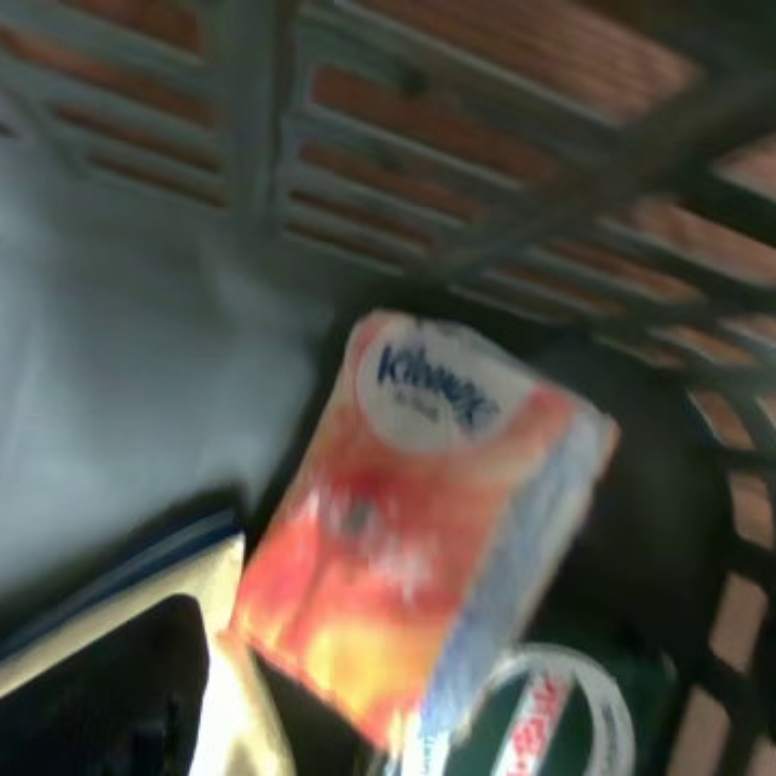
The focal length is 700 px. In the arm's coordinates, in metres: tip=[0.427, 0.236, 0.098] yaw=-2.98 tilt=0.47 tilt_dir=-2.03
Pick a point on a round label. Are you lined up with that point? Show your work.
Round label: pixel (440, 391)
Going straight down, the gripper lands at: (418, 559)
Error right in the picture ≈ 0.006 m
Error up in the picture ≈ 0.030 m
Picture right, in the arm's axes = (cos(yaw), sin(yaw)) = (cos(-2.98), sin(-2.98)) = (-0.987, -0.161)
Picture up, in the arm's axes = (-sin(yaw), cos(yaw)) = (0.161, -0.987)
Move = error right × picture right + error up × picture up = 0.006 × (-0.987, -0.161) + 0.030 × (0.161, -0.987) = (-0.001, -0.031) m
Goal = tip + move = (0.427, 0.236) + (-0.001, -0.031) = (0.426, 0.205) m
Length of the move = √((-0.001)² + (-0.031)²) = 0.031 m
Lined up (within 0.02 m)? 0.031 ≥ 0.02, so no
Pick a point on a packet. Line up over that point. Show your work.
Packet: pixel (432, 514)
Going straight down, the gripper lands at: (418, 559)
Error right in the picture ≈ 0.003 m
Error up in the picture ≈ 0.008 m
Picture right, in the arm's axes = (cos(yaw), sin(yaw)) = (cos(-2.98), sin(-2.98)) = (-0.987, -0.161)
Picture up, in the arm's axes = (-sin(yaw), cos(yaw)) = (0.161, -0.987)
Move = error right × picture right + error up × picture up = 0.003 × (-0.987, -0.161) + 0.008 × (0.161, -0.987) = (-0.002, -0.008) m
Goal = tip + move = (0.427, 0.236) + (-0.002, -0.008) = (0.425, 0.228) m
Length of the move = √((-0.002)² + (-0.008)²) = 0.008 m
Lined up before the move (within 0.02 m)? 0.008 < 0.02, so yes
